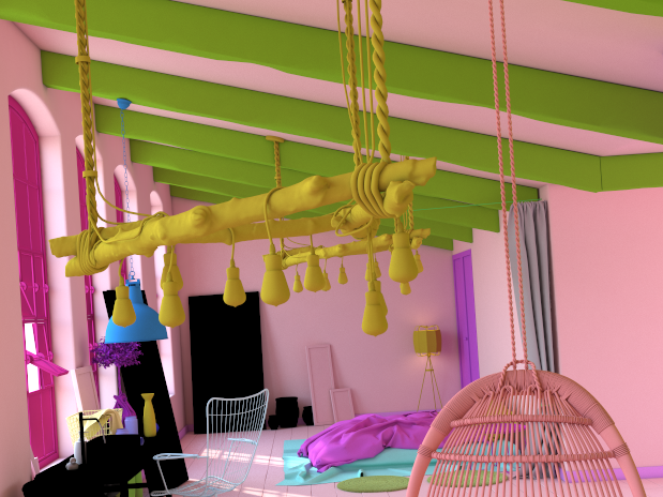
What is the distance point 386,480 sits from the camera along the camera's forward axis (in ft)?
32.3

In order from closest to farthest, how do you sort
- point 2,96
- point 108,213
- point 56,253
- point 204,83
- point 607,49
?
point 56,253 < point 607,49 < point 2,96 < point 204,83 < point 108,213

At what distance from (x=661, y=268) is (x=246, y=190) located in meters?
6.12

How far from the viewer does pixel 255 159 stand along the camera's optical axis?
979 centimetres

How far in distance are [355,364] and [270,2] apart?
1044 centimetres

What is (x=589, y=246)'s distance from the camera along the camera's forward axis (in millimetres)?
9508

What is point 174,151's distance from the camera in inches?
464

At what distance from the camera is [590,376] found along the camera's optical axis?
942cm

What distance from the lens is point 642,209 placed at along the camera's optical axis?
954 centimetres

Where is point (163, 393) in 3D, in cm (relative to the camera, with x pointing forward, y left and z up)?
(1057, 190, -164)

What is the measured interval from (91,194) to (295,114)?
150 inches

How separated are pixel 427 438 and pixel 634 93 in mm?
3363

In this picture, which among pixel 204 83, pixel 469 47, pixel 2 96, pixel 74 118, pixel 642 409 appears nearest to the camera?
pixel 469 47

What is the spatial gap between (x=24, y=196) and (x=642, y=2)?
542cm

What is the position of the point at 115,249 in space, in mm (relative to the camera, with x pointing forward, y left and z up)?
(3836, 883, -1)

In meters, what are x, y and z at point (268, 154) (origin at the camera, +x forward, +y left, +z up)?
(9.80, 0.65, 0.96)

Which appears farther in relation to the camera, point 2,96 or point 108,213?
point 108,213

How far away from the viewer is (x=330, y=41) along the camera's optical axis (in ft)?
18.9

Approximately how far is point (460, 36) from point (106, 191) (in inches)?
220

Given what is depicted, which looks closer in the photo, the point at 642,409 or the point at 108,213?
the point at 642,409

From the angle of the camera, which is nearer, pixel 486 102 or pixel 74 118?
pixel 486 102

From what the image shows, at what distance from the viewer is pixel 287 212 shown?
129 inches

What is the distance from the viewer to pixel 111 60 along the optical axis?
25.1 ft
